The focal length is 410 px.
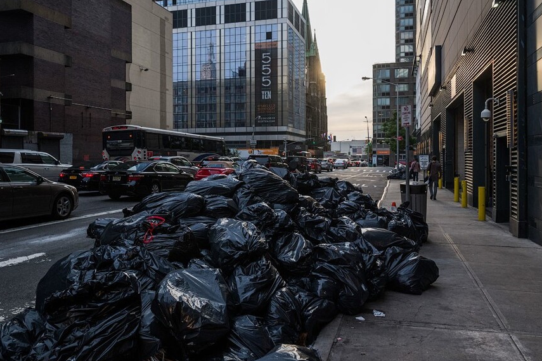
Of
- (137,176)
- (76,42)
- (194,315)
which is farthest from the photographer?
(76,42)

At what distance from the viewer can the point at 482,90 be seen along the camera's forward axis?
43.3 ft

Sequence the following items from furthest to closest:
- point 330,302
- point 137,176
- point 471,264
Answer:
point 137,176, point 471,264, point 330,302

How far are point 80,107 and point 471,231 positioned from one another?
1259 inches

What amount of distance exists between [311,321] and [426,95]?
3445 centimetres

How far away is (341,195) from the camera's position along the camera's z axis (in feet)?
27.6

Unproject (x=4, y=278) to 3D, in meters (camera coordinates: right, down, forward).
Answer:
(-3.56, 1.30, 5.32)

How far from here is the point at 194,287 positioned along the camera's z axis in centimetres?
316

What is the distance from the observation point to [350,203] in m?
7.78

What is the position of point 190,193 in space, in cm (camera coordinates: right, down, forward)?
(-117, 18, 586)

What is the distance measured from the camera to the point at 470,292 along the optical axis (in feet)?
16.2

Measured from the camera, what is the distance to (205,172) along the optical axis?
18711mm

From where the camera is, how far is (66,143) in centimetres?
3126

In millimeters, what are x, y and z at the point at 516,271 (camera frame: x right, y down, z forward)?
(3438, 1266, 5898)

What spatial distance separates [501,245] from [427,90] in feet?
92.7

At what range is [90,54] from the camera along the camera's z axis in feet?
114

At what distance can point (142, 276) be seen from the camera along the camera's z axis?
11.9 feet

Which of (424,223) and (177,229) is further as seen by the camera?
(424,223)

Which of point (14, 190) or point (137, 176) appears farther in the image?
point (137, 176)

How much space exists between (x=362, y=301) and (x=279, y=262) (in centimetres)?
94

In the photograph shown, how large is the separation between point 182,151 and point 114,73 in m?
15.4

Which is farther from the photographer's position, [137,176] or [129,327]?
[137,176]

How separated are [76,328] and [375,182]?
27.7 meters
